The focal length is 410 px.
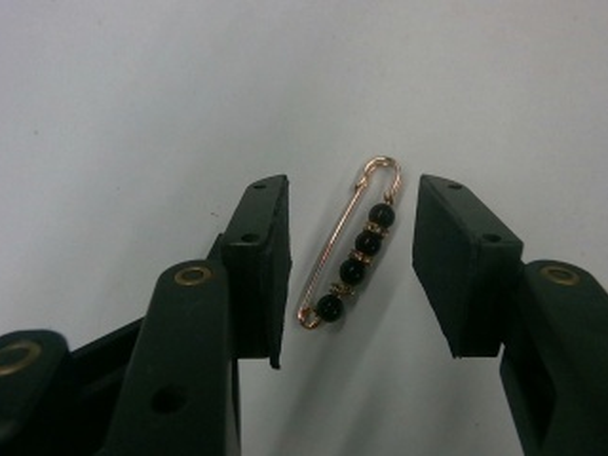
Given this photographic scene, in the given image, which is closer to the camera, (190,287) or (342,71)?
(190,287)

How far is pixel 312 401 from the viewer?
0.119m

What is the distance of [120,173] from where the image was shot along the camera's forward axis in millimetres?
132

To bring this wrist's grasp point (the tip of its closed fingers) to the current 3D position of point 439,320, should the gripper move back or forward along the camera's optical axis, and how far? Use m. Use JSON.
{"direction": "back", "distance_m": 0.018}

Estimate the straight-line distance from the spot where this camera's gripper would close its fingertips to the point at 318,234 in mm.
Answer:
21

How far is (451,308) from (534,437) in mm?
27

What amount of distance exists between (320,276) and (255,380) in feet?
0.117

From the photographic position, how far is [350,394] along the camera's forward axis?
119mm

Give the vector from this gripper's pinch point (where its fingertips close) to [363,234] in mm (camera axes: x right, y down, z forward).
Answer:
(7, 7, 12)

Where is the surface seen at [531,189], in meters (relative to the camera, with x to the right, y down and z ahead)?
(0.071, -0.012, 0.125)

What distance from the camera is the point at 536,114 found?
0.128 meters

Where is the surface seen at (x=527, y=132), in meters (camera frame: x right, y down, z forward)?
(0.071, -0.031, 0.127)

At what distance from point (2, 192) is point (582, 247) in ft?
0.592

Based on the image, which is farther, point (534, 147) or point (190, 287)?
point (534, 147)

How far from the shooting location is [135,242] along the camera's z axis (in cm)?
12.8

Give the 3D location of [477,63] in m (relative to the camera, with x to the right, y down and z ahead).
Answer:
(0.057, -0.054, 0.131)

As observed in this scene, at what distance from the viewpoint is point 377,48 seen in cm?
13.4

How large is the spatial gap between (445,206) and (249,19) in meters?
0.095

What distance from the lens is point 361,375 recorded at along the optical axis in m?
0.120

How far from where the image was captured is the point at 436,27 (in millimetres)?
134

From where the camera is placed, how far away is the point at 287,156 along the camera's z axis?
13.0 cm

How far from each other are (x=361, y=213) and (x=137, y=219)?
0.069m

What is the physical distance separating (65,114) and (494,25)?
0.143 metres

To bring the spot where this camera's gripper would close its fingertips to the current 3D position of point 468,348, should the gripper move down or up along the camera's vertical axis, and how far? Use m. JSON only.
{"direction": "down", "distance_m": 0.029}
